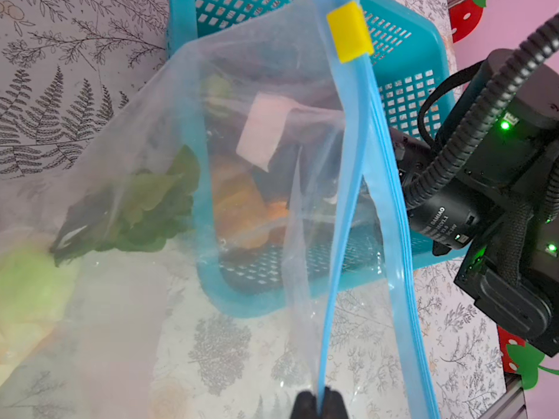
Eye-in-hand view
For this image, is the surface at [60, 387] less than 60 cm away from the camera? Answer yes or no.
Yes.
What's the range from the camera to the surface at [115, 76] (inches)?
About 12.8 in.
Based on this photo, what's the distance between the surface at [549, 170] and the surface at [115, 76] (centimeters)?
About 31.3 cm.
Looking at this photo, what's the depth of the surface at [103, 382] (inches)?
About 11.7 in.
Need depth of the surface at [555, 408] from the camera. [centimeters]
About 68.2 cm.
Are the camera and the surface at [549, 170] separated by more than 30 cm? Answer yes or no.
No.
